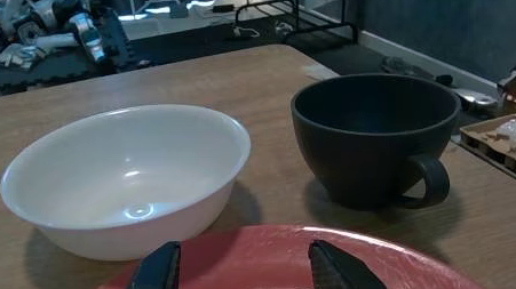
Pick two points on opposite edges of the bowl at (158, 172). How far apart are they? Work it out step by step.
True size: about 13.6 cm
Edge pixels: (21, 218), (249, 142)
Size in pixels = sqrt((249 - 21)^2 + (218 - 142)^2) = 240 px
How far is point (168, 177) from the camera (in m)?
0.336
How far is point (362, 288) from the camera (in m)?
0.083
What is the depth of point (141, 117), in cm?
35.1
